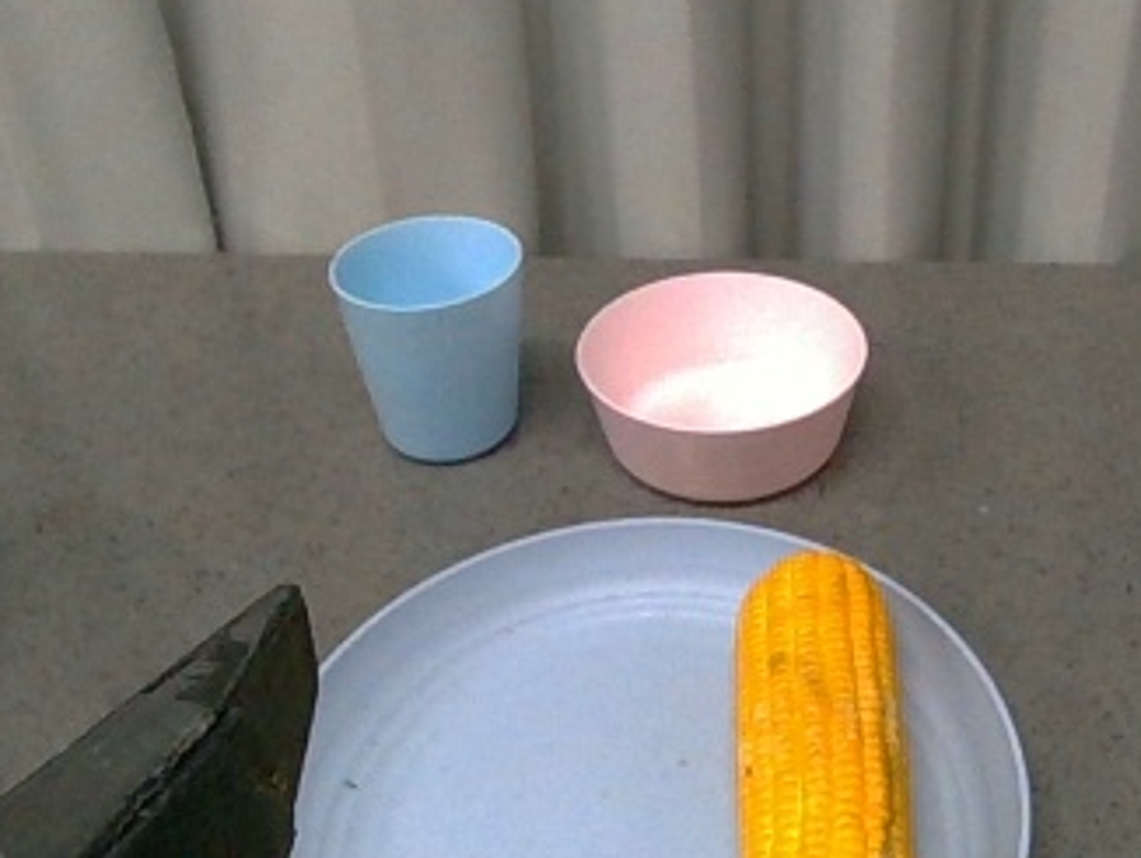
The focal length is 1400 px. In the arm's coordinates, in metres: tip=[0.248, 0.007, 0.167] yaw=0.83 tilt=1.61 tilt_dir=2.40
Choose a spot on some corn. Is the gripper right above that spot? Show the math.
Corn: pixel (824, 779)
Where the gripper would land: below the picture
Error right in the picture ≈ 0.008 m
Error up in the picture ≈ 0.196 m
Picture right, in the arm's axes = (cos(yaw), sin(yaw)) = (cos(0.83), sin(0.83)) = (0.675, 0.738)
Picture up, in the arm's axes = (-sin(yaw), cos(yaw)) = (-0.738, 0.675)
Move = error right × picture right + error up × picture up = 0.008 × (0.675, 0.738) + 0.196 × (-0.738, 0.675) = (-0.139, 0.138) m
New position = tip + move = (0.248, 0.007) + (-0.139, 0.138) = (0.109, 0.145) m
Distance to move = √((-0.139)² + 0.138²) = 0.196 m
Lined up (within 0.02 m)? 0.196 ≥ 0.02, so no
